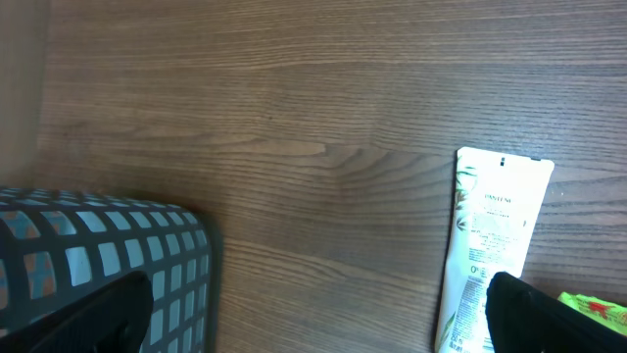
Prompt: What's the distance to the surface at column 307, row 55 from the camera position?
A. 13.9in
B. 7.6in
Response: A

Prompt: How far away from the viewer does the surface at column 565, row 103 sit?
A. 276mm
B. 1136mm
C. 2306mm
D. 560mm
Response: A

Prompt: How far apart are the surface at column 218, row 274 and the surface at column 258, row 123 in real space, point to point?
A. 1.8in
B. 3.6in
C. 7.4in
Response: C

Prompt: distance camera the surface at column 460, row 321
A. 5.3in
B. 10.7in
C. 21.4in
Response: B

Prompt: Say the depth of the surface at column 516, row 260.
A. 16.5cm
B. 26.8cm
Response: B

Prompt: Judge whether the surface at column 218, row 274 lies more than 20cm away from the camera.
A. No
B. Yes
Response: B

